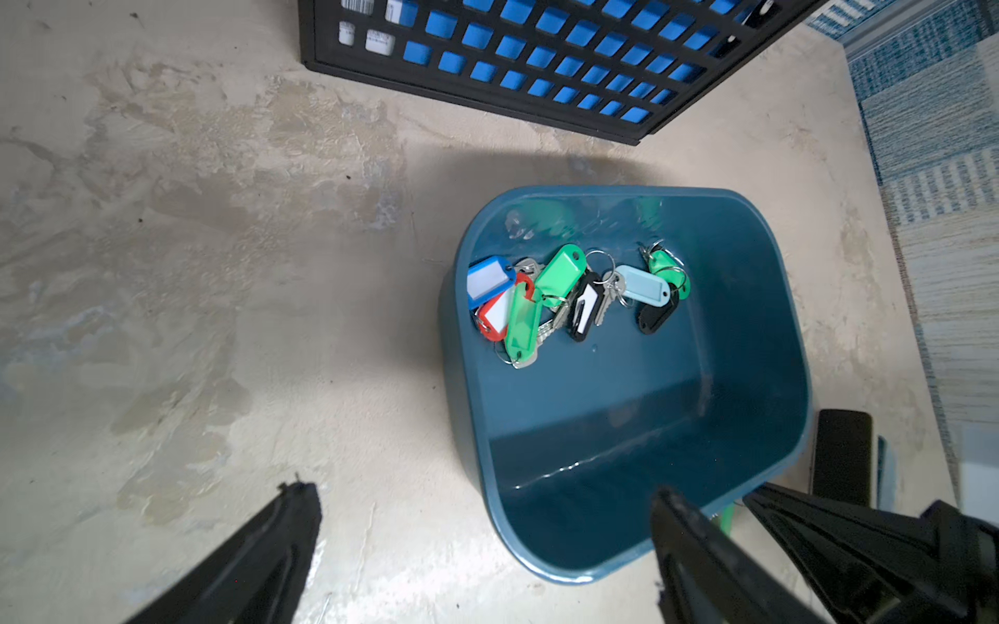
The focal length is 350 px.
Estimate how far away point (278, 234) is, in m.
0.178
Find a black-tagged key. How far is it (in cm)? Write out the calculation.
Position in the image: (588, 289)
Endpoints: (572, 337), (597, 274)
Apparent size = √((597 - 572)² + (337 - 274)²) = 68 px
Physical size ≈ 4.9 cm
Distance from the camera = focal length × physical size / apparent size = 350 × 4.9 / 68 = 25.2 cm
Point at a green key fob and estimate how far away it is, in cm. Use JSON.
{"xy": [563, 271], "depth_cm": 23.1}
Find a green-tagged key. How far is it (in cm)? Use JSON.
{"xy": [664, 267], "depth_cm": 27.5}
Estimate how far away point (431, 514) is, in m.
0.186
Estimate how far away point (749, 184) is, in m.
0.362
